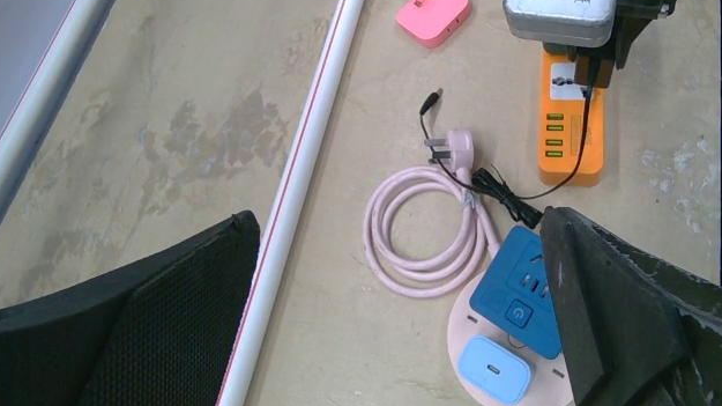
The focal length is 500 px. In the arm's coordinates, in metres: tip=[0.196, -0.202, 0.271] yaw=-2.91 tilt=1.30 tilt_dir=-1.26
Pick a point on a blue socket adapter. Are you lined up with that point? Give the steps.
Blue socket adapter: at (510, 299)
Where the gripper would land if lowered straight down: (499, 295)
Gap right in the picture ≈ 0.006 m
Gap up in the picture ≈ -0.002 m
Picture right, in the arm's axes = (cos(yaw), sin(yaw)) = (cos(-2.91), sin(-2.91)) = (-0.973, -0.230)
Picture up, in the arm's axes = (-sin(yaw), cos(yaw)) = (0.230, -0.973)
Move = gap right × picture right + gap up × picture up = 0.006 × (-0.973, -0.230) + (-0.002) × (0.230, -0.973) = (-0.006, 0.001) m
Target = tip + move = (0.196, -0.202) + (-0.006, 0.001) = (0.190, -0.201) m
Distance to move = √((-0.006)² + 0.001²) = 0.006 m
Lined up (within 0.02 m)? 0.006 < 0.02, so yes
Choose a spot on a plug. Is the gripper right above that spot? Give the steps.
Plug: at (434, 12)
Where the gripper would land if lowered straight down: (499, 295)
Gap right in the picture ≈ -0.057 m
Gap up in the picture ≈ 0.274 m
Picture right, in the arm's axes = (cos(yaw), sin(yaw)) = (cos(-2.91), sin(-2.91)) = (-0.973, -0.230)
Picture up, in the arm's axes = (-sin(yaw), cos(yaw)) = (0.230, -0.973)
Move = gap right × picture right + gap up × picture up = -0.057 × (-0.973, -0.230) + 0.274 × (0.230, -0.973) = (0.118, -0.253) m
Target = tip + move = (0.196, -0.202) + (0.118, -0.253) = (0.314, -0.455) m
Distance to move = √(0.118² + (-0.253)²) = 0.279 m
Lined up (within 0.02 m)? 0.279 ≥ 0.02, so no
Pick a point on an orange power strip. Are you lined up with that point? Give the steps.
Orange power strip: at (560, 122)
Where the gripper would land if lowered straight down: (499, 295)
Gap right in the picture ≈ 0.047 m
Gap up in the picture ≈ 0.136 m
Picture right, in the arm's axes = (cos(yaw), sin(yaw)) = (cos(-2.91), sin(-2.91)) = (-0.973, -0.230)
Picture up, in the arm's axes = (-sin(yaw), cos(yaw)) = (0.230, -0.973)
Move = gap right × picture right + gap up × picture up = 0.047 × (-0.973, -0.230) + 0.136 × (0.230, -0.973) = (-0.014, -0.143) m
Target = tip + move = (0.196, -0.202) + (-0.014, -0.143) = (0.182, -0.345) m
Distance to move = √((-0.014)² + (-0.143)²) = 0.144 m
Lined up (within 0.02 m)? 0.144 ≥ 0.02, so no
